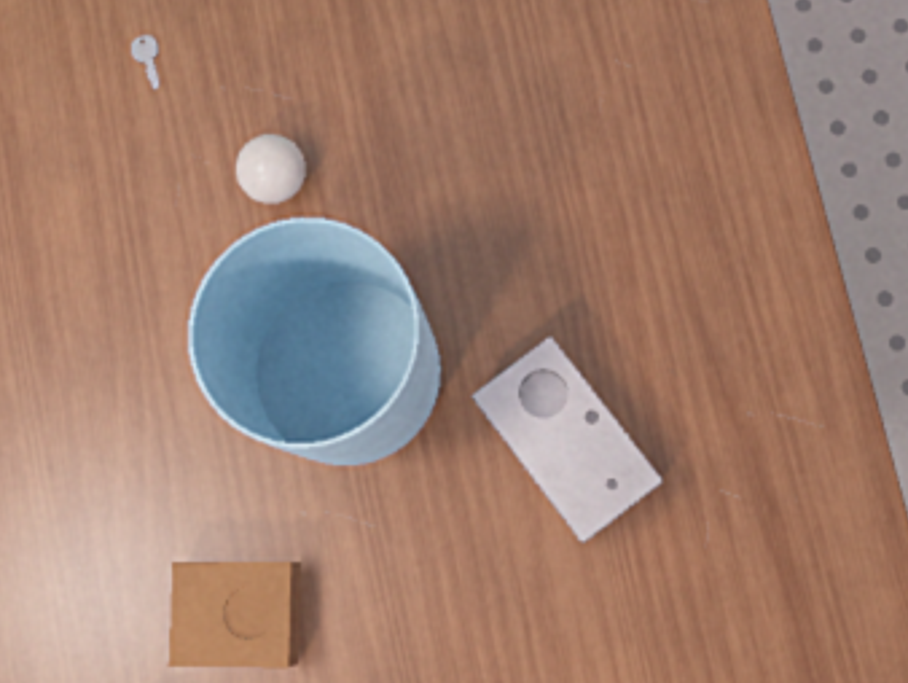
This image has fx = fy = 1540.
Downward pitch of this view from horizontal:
80°
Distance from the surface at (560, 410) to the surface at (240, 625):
244 millimeters
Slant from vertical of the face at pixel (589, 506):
90°
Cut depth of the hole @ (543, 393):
16 millimeters
